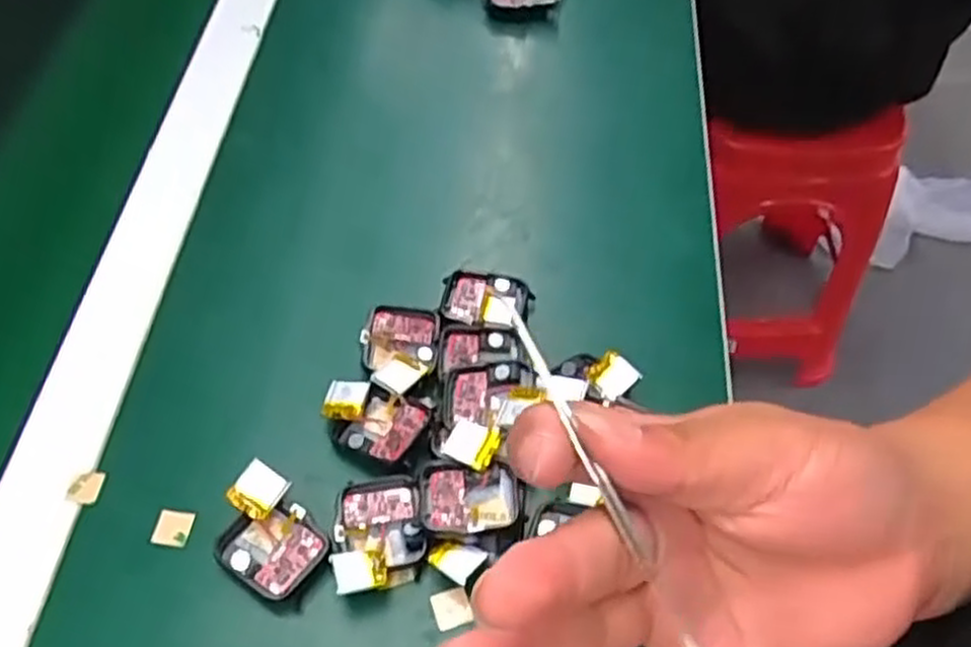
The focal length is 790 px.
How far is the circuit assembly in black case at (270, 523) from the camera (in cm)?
34.3
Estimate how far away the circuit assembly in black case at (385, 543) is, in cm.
34.5
